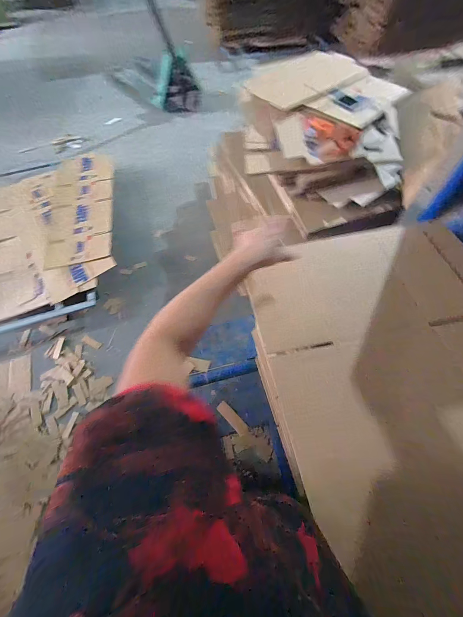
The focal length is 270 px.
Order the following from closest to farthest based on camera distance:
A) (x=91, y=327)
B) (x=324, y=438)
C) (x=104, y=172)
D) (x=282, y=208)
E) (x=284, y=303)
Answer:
1. (x=324, y=438)
2. (x=284, y=303)
3. (x=282, y=208)
4. (x=91, y=327)
5. (x=104, y=172)

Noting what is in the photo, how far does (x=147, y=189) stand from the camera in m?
1.918

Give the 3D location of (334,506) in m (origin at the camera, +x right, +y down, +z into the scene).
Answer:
(0.160, 0.309, 0.417)

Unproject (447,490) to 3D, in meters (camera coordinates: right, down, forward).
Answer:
(0.295, 0.249, 0.366)

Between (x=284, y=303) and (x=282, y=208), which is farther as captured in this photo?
(x=282, y=208)

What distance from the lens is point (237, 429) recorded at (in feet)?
2.830

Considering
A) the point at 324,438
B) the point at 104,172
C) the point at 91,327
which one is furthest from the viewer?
the point at 104,172

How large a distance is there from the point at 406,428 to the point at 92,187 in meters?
2.354

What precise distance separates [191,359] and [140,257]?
1178 millimetres

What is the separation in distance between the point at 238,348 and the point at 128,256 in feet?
4.026

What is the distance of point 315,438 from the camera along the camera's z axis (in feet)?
1.570

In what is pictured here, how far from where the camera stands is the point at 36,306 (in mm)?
1648

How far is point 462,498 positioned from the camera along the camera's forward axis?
357mm

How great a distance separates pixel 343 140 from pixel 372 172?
0.768ft

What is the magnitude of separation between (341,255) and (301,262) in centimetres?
9.5

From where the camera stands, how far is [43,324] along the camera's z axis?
163.9 cm

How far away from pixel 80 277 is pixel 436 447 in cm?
181.9

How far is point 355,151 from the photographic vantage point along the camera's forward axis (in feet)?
4.118

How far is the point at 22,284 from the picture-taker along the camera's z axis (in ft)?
5.475

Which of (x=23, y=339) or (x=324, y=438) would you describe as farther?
(x=23, y=339)

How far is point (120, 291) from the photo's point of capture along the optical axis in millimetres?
1741

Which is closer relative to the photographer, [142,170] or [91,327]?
[91,327]

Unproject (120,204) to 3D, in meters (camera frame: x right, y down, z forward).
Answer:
(-0.760, -0.714, 1.842)
